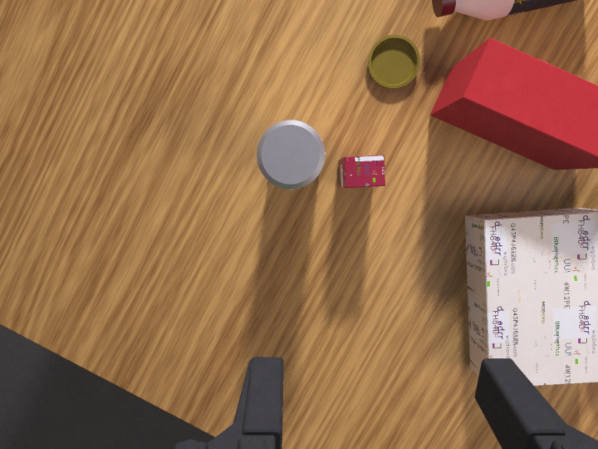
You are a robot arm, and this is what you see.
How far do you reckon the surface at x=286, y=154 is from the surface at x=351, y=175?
approx. 8.2 centimetres
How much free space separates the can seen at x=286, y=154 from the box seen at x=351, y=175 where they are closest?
approx. 1.9 centimetres
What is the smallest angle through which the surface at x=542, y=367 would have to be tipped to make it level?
approx. 0°
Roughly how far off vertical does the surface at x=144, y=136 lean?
approx. 90°
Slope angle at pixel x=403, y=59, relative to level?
approx. 0°
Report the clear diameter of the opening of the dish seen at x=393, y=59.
approx. 4.7 centimetres
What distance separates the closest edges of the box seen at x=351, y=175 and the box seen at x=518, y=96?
approx. 7.4 centimetres
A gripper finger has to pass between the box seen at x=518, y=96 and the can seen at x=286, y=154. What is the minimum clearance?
approx. 12.2 centimetres
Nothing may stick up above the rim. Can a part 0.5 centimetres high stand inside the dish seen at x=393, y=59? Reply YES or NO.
YES
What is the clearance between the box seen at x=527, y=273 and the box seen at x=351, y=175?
approx. 10.3 centimetres
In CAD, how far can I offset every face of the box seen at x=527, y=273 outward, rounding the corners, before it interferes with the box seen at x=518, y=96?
approx. 4.1 centimetres
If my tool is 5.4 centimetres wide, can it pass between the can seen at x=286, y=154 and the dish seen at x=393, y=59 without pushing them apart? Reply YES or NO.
YES
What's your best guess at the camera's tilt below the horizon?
approx. 84°
